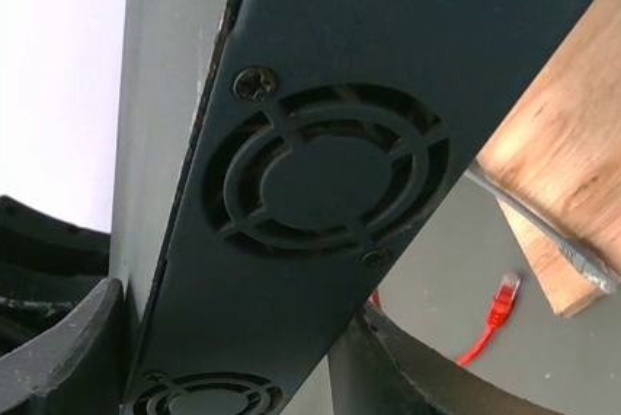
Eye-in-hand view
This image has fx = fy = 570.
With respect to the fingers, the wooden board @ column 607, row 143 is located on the right.
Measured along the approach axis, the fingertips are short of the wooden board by 18.0 centimeters.
